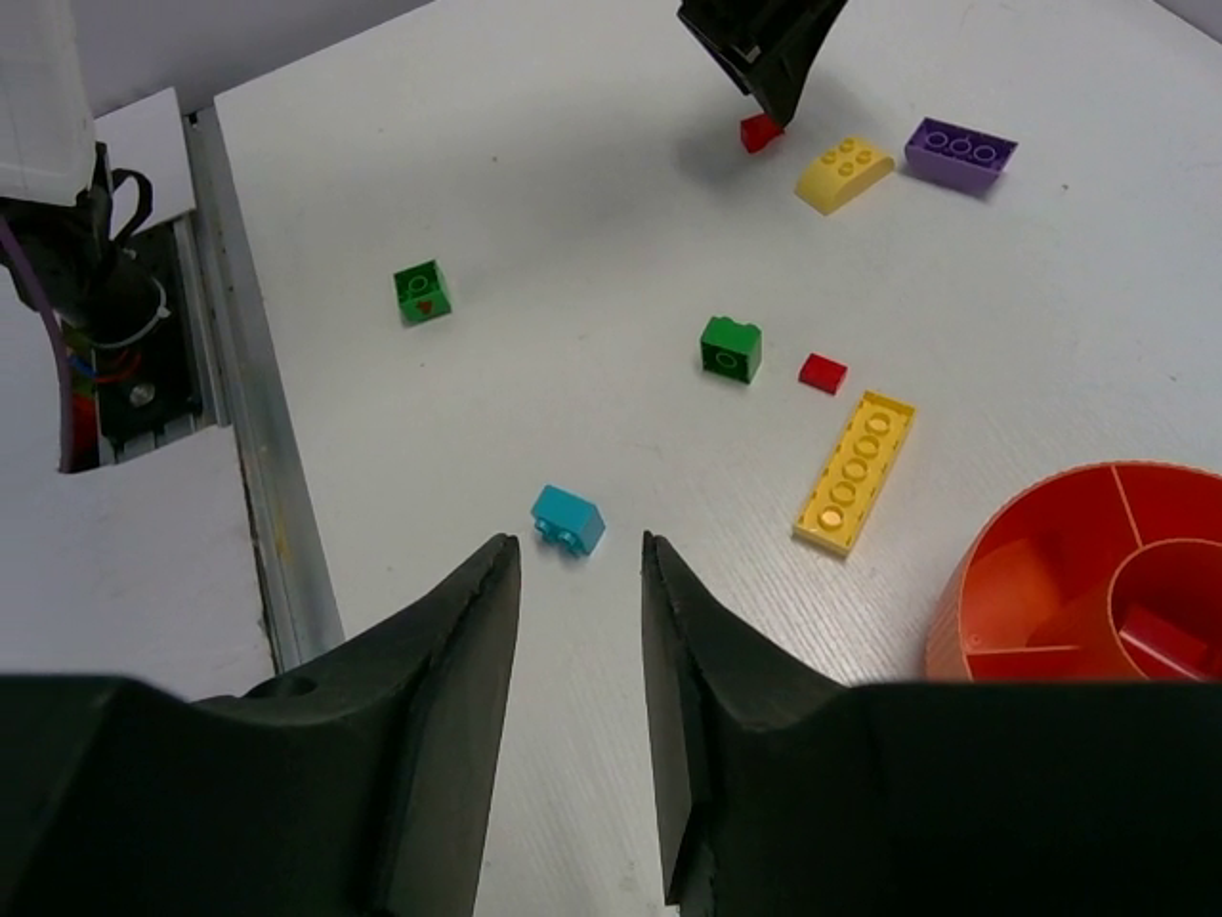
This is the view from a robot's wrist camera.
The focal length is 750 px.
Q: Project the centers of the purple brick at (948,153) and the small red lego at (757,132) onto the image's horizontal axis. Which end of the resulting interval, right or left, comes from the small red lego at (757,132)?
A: left
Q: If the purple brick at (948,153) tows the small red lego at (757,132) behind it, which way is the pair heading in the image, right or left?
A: right
